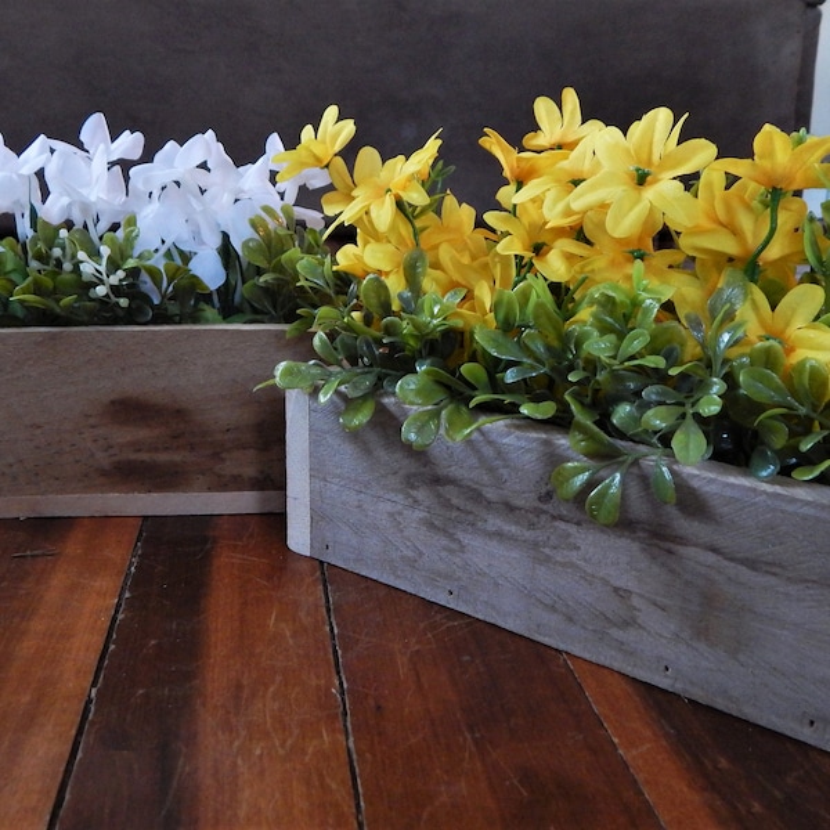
Q1. How broad is the yellow flower at pixel (643, 174)?
A1. around 5.8 centimetres

Q2. Who's farther from the camera here, the white flower at pixel (90, 177) or the yellow flower at pixel (643, 174)?
A2. the white flower

Q3. Tell me if the white flower at pixel (90, 177) would slide into a 7 centimetres opening without touching the sides. Return a boolean.
A3. true

Q4. What is the longest dimension of the green leaf at pixel (767, 388)?
A4. around 2.5 centimetres

Q5. Would you mind estimating how wide the green stem at pixel (769, 234) is?
A5. around 0.3 centimetres

Q6. How far does the green stem at pixel (769, 234) lie from the point of view of this shot?
A6. around 50.4 centimetres

